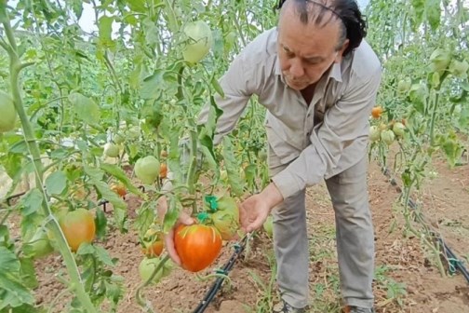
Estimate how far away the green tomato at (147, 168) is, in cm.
131.9
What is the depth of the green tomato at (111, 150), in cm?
222.3
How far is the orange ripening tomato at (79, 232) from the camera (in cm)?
102.0
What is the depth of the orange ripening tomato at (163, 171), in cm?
224.8
